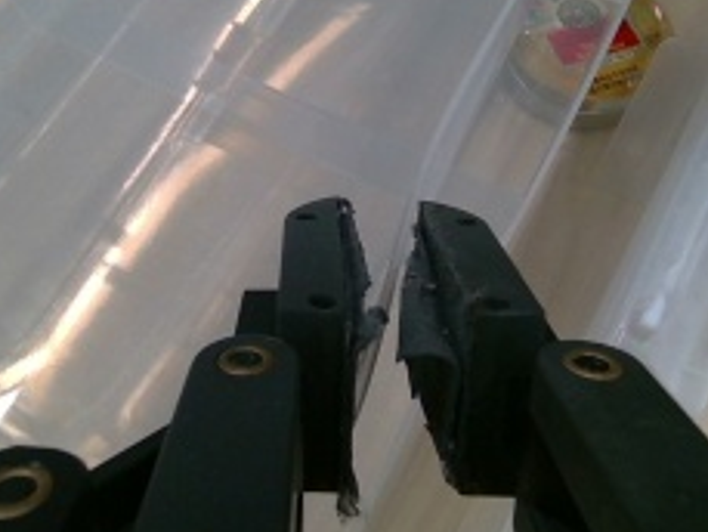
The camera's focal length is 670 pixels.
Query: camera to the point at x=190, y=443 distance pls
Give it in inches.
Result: It's roughly 2.4 inches from the lens.
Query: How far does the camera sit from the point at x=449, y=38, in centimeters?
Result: 30.8 centimeters.
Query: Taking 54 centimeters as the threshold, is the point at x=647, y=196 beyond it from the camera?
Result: no
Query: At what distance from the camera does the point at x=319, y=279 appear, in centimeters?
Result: It's roughly 8.8 centimeters from the lens.
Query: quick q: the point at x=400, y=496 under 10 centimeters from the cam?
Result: no
